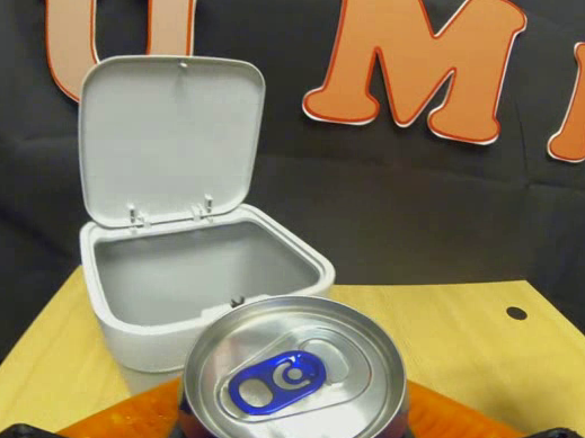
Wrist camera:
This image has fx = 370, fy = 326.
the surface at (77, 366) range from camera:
0.50 m
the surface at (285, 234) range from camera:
0.42 m
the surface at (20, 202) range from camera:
0.57 m
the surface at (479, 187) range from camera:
0.68 m
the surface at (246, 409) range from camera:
0.09 m
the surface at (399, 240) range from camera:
0.75 m
